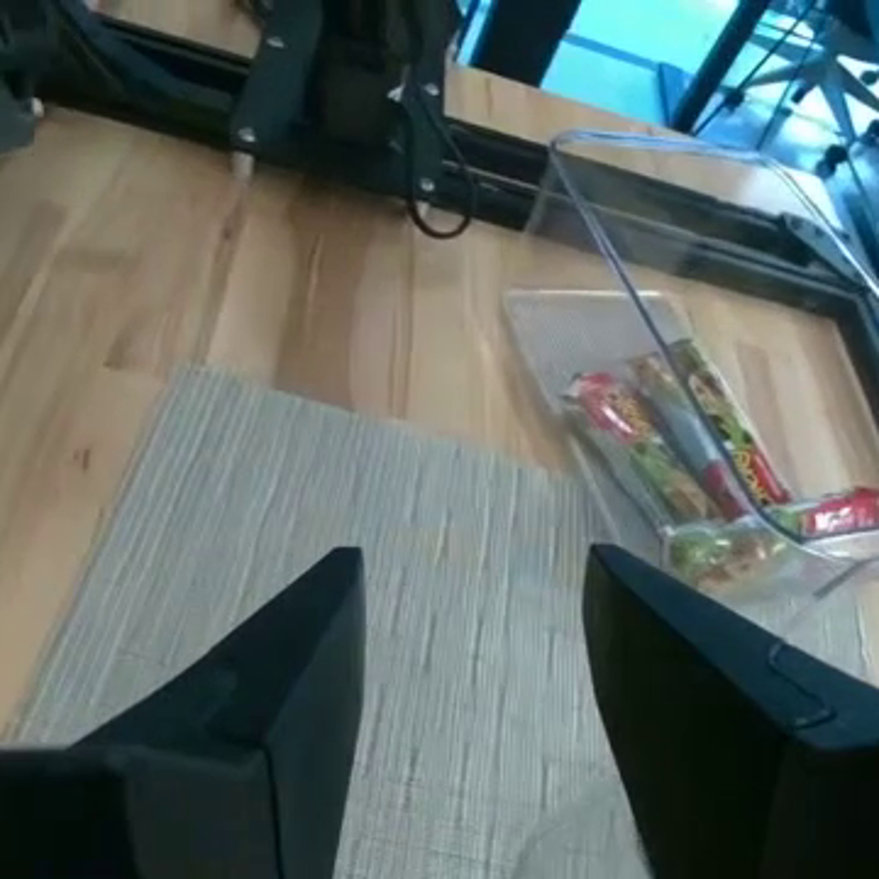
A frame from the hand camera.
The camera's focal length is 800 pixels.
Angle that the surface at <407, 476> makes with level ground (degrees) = 0
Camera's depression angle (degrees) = 49
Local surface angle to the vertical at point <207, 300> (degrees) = 90
